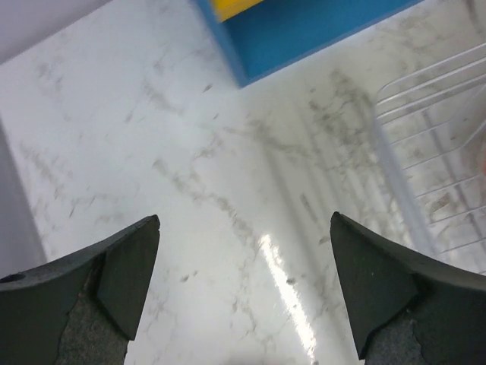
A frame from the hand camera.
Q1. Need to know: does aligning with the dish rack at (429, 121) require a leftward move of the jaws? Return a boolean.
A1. false

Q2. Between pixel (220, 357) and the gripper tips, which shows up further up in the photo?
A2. the gripper tips

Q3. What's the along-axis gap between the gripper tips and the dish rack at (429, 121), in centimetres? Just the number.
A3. 17.5

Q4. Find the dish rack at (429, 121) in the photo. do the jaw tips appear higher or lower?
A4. lower

